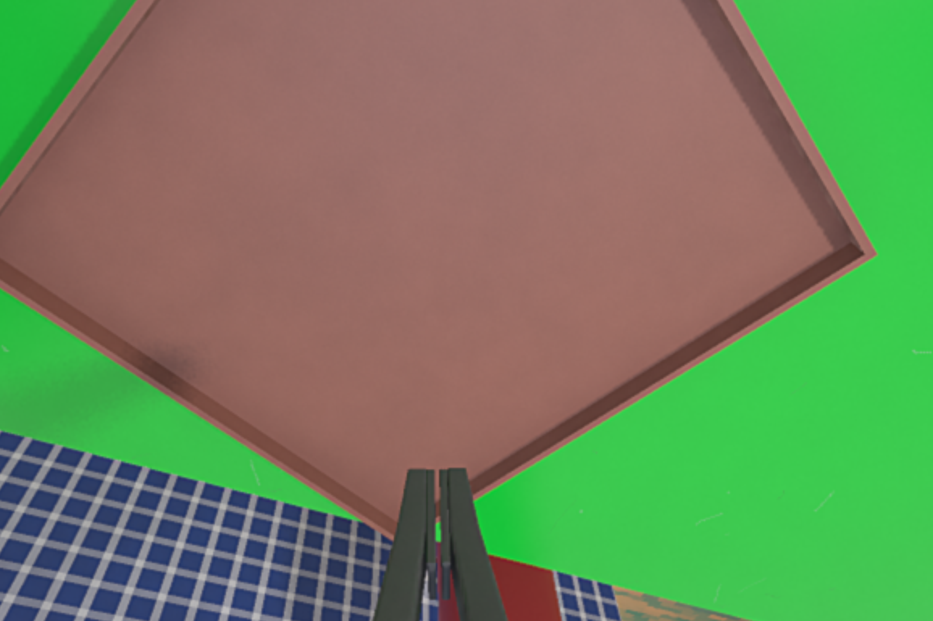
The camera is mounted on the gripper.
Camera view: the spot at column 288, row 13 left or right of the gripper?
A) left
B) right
A
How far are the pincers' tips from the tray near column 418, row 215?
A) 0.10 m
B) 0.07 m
A
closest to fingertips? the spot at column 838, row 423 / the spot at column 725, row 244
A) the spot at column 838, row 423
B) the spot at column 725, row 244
B
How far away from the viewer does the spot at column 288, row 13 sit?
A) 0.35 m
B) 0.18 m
B
